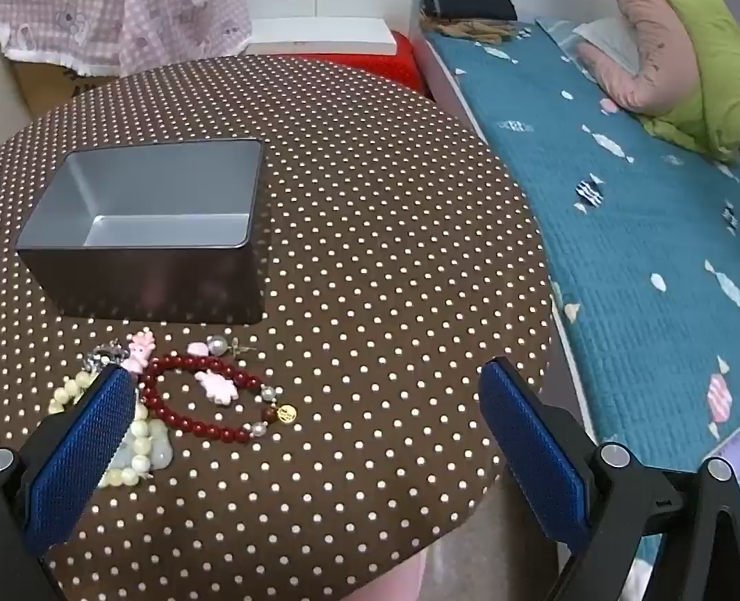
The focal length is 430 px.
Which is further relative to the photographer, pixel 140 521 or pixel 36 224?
pixel 36 224

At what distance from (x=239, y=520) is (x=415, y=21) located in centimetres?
170.0

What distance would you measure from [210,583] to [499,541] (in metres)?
0.84

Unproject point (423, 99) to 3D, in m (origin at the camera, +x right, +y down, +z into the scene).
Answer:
(0.064, -0.214, 0.427)

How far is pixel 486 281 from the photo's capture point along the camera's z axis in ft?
0.95

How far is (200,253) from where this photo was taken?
19.6 cm

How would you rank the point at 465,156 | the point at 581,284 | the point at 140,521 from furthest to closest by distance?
the point at 581,284 > the point at 465,156 > the point at 140,521

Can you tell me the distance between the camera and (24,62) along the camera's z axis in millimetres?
728

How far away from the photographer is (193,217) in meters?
0.29

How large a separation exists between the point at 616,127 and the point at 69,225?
4.341ft

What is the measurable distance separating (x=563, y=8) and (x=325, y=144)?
175.4 cm

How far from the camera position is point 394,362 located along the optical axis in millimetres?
246

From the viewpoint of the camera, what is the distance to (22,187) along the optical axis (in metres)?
0.30

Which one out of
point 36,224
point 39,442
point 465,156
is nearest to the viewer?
point 39,442

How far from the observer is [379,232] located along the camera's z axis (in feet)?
0.99

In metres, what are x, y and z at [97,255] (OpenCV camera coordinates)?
(-0.140, -0.021, 0.189)

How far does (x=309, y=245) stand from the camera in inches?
11.41

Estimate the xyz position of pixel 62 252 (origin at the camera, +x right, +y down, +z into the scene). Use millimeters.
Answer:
(-163, -22, 186)

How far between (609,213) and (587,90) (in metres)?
0.65

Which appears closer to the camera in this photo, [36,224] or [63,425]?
[63,425]

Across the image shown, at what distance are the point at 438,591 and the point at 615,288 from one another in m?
0.68

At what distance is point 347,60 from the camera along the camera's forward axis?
1.27m

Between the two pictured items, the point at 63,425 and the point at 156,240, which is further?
the point at 156,240
